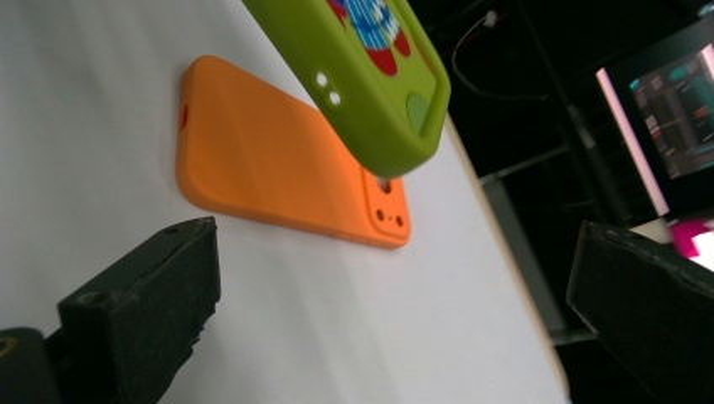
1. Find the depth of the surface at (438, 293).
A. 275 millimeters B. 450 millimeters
A
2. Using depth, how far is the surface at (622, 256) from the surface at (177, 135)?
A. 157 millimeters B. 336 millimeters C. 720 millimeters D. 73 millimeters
A
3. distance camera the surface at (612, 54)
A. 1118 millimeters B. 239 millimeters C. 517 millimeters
A
